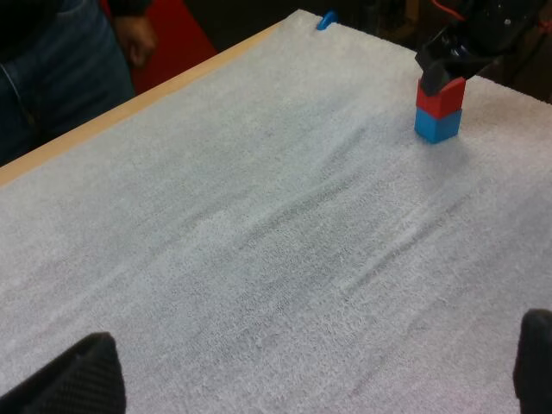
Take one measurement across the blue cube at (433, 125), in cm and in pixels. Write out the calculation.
True size ≈ 5.2 cm
Edges: (416, 125), (459, 127)
Size in pixels = sqrt((459 - 416)^2 + (127 - 125)^2) = 43 px
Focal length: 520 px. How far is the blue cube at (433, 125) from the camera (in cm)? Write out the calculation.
Distance = focal length * true size / size in pixels = 520 * 5.2 / 43 = 62.9 cm
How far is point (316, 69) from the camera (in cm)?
81.5
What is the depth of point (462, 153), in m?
0.648
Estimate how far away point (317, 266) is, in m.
0.544
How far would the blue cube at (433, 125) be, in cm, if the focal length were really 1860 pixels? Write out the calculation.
Distance = focal length * true size / size in pixels = 1860 * 5.2 / 43 = 224.9 cm
